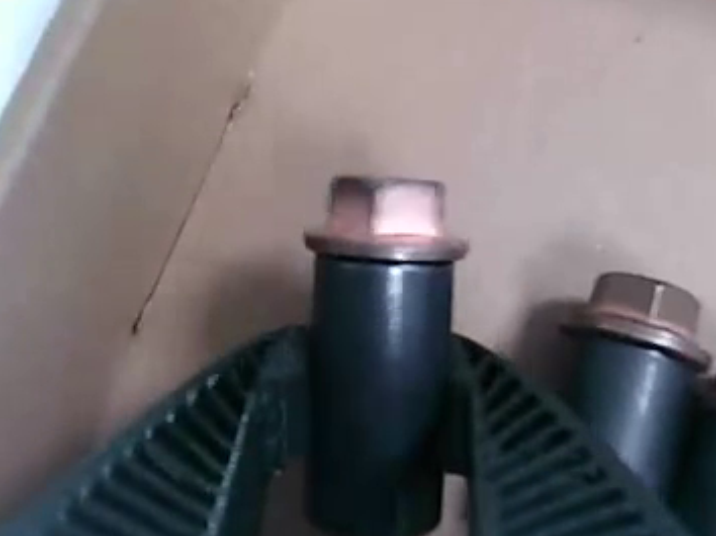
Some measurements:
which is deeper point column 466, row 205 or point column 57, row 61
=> Point column 466, row 205
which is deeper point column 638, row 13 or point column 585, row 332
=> Point column 638, row 13
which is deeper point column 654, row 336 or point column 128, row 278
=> Point column 128, row 278
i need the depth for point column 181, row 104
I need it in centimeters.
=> 14.3 cm
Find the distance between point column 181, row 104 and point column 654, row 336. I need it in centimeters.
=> 7.9 cm
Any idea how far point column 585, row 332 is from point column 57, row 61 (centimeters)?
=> 7.9 cm
